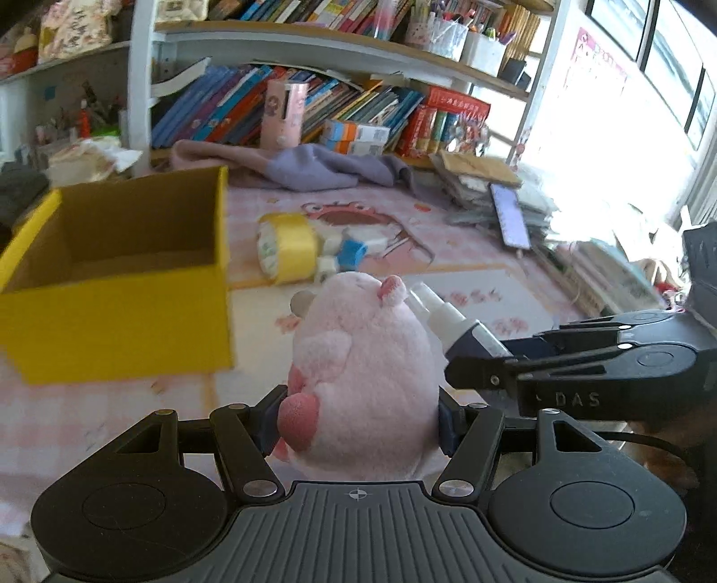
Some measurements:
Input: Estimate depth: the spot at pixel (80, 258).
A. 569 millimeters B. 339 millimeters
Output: B. 339 millimeters
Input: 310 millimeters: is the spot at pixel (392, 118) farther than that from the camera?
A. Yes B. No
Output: A. Yes
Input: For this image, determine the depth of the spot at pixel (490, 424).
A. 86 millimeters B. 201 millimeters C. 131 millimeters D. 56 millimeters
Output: A. 86 millimeters
